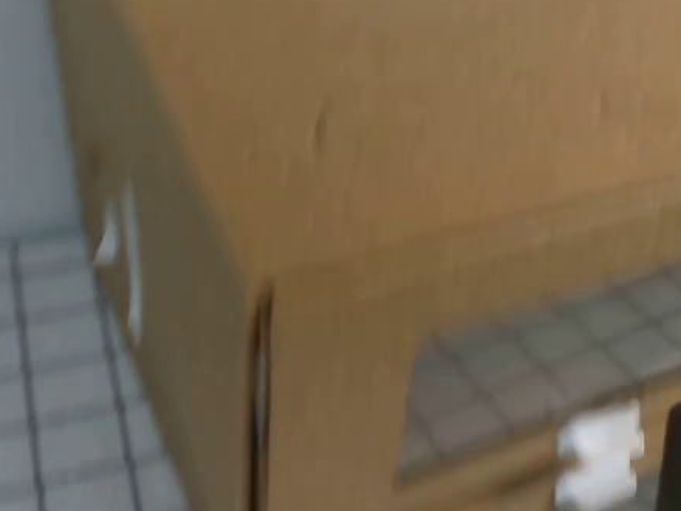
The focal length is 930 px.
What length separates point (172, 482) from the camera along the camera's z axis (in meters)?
0.519

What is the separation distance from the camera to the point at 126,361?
0.575 m

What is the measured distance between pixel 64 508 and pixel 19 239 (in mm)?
204

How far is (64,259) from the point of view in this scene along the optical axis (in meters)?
0.631

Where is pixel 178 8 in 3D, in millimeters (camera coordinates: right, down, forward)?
(-56, -86, 331)

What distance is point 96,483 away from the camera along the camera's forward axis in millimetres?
515

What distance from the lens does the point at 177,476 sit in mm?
520

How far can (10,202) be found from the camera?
1.971 feet

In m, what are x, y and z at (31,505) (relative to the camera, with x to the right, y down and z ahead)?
(-0.163, 0.133, 0.505)

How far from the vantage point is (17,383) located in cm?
55.9

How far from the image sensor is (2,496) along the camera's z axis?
508 millimetres

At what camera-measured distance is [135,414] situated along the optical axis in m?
0.548

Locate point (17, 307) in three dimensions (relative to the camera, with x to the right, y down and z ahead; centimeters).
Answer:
(-20.2, 3.3, 59.9)
